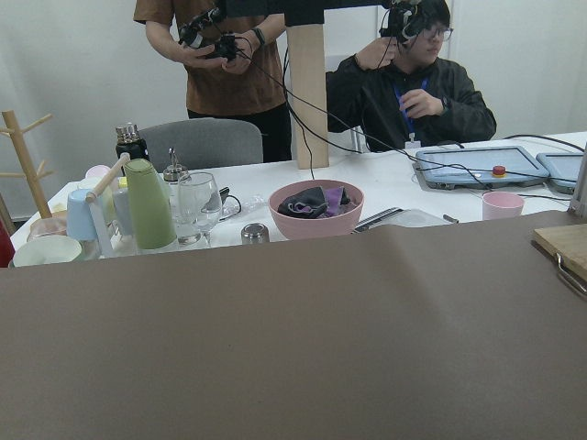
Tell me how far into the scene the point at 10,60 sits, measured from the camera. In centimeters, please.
227.8 centimeters

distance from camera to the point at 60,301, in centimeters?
61.2 centimeters

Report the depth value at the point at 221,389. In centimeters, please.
45.1 centimeters

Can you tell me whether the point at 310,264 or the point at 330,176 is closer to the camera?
the point at 310,264

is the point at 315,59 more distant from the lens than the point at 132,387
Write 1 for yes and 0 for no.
1

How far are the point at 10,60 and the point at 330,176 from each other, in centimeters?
207.4 centimeters

